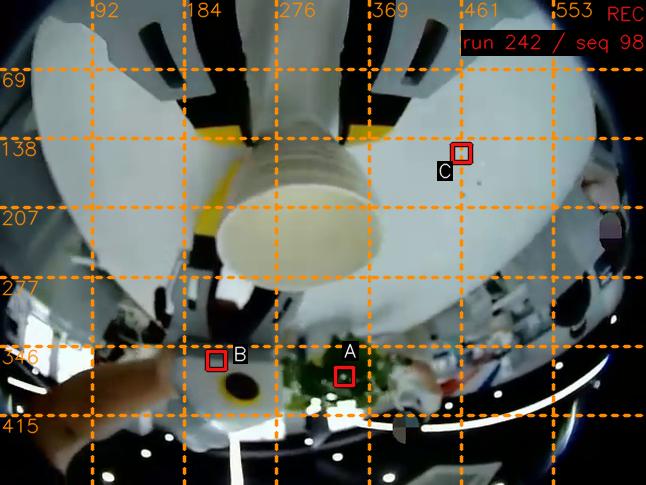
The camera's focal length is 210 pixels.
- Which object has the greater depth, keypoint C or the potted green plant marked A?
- It would be the potted green plant marked A.
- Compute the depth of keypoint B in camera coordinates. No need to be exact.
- Keypoint B sits about 12 cm away.
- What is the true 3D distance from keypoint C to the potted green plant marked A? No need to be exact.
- ~55 cm
